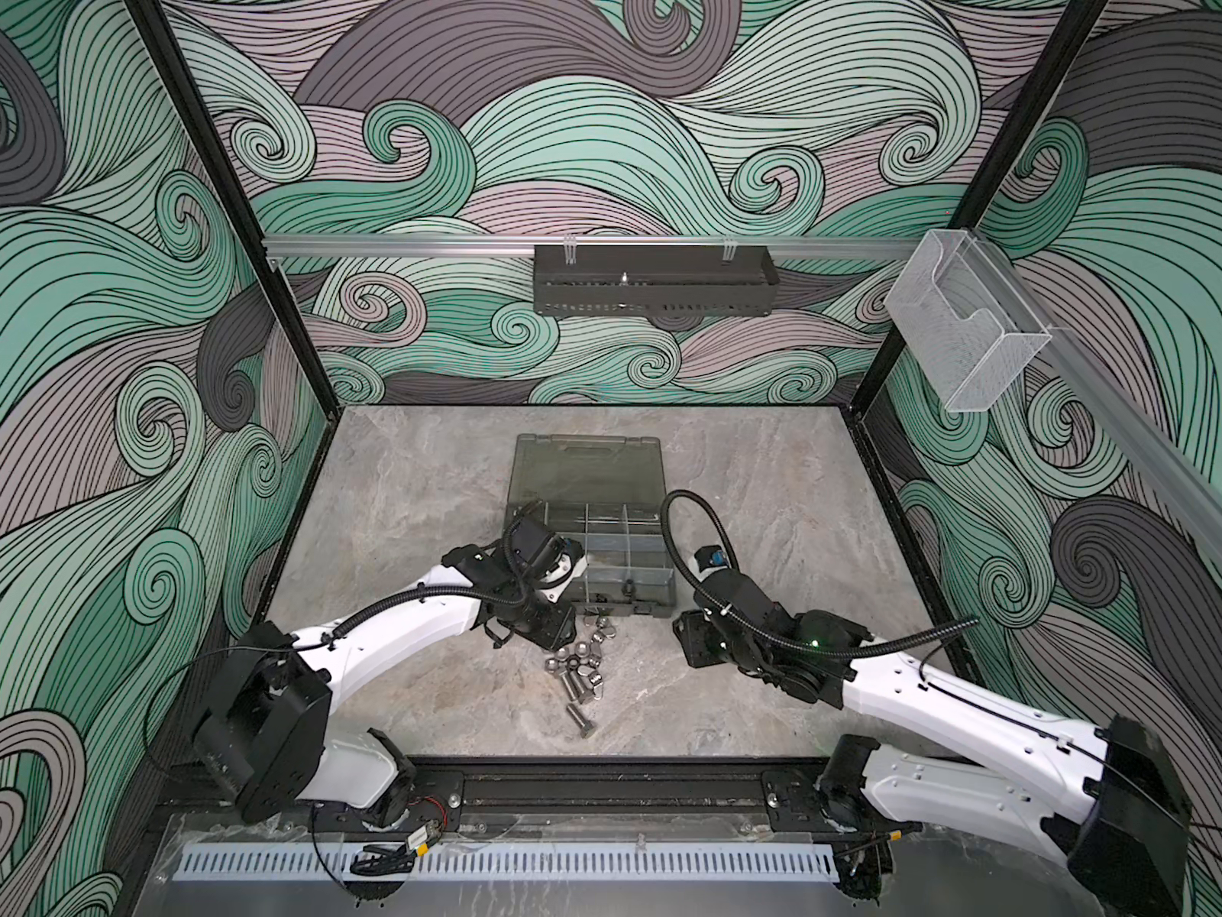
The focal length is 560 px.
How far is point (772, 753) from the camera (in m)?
0.794
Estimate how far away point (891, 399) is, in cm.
117.0
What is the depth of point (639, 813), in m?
0.744
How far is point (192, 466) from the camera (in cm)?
83.2
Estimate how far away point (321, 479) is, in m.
1.113
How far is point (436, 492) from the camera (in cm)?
108.9
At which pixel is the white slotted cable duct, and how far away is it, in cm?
(796, 863), 70.9 cm
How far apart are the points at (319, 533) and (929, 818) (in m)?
0.980
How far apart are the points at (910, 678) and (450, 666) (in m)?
0.636
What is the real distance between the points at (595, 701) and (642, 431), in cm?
56.8
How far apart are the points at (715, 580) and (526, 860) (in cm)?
44.5
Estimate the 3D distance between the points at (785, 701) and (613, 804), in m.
0.297
